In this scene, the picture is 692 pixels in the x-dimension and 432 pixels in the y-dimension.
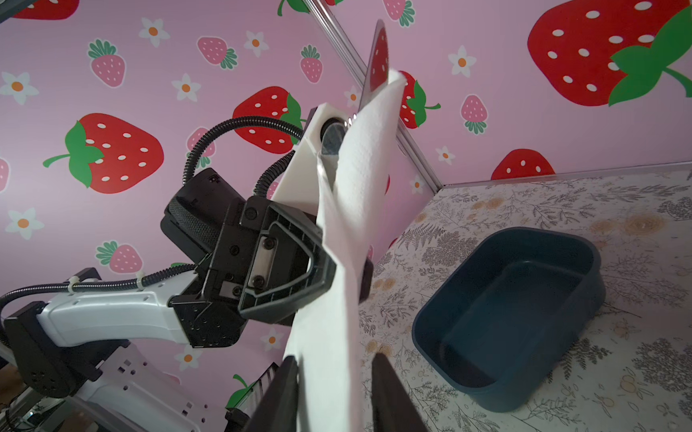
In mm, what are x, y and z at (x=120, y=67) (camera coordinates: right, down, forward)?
(-518, -319, 595)

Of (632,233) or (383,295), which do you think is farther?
(383,295)

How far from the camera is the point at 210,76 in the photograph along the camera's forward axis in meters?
0.67

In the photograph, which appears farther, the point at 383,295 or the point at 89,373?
the point at 383,295

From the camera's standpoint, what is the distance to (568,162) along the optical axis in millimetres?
569

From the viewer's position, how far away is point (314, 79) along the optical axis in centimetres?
77.4

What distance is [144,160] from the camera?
2.033 feet

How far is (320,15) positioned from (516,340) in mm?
847

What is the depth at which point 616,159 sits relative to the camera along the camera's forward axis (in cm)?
50.2

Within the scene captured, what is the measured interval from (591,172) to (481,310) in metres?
0.34

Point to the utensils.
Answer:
[378,54]

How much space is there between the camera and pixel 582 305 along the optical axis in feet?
1.05

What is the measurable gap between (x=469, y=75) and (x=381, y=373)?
2.201 ft

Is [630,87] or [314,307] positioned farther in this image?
[630,87]

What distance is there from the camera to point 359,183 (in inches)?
4.34

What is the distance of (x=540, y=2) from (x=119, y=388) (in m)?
0.79

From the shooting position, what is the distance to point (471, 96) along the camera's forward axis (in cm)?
63.2

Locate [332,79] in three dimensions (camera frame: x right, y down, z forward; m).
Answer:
(-0.043, -0.378, 0.794)
